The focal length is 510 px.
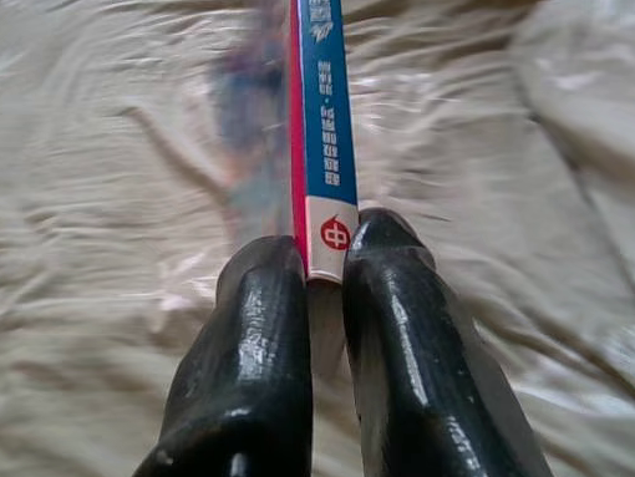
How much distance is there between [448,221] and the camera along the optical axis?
443 millimetres

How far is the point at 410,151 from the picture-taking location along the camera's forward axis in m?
0.499

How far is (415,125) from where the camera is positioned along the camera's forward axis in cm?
52.4

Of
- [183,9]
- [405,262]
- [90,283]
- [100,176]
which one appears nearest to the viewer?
[405,262]

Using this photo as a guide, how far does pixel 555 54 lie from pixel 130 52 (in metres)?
0.491

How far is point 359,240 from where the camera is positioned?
3.33 inches

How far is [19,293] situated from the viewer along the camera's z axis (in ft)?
1.375

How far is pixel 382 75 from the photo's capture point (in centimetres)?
58.0

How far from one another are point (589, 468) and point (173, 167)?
1.400 ft

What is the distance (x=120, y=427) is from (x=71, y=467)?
0.038 m

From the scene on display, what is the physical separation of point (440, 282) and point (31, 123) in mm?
600

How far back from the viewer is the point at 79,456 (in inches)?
13.40

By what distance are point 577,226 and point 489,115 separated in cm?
15.8

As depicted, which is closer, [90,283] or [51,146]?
[90,283]

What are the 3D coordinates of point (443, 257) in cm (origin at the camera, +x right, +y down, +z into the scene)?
(10.3, 1.5, 41.6)

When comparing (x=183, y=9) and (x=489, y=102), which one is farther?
(x=183, y=9)

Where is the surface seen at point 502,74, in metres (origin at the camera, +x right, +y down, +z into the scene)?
(0.208, -0.186, 0.569)

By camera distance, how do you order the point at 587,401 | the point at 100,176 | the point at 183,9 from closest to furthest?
the point at 587,401, the point at 100,176, the point at 183,9

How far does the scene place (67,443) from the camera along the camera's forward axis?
34.5 cm

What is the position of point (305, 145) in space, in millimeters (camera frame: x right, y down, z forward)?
(-3, -18, 98)

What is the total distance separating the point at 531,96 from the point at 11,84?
59.6 cm

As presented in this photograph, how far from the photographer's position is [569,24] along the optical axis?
0.489 m

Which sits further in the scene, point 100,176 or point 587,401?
point 100,176
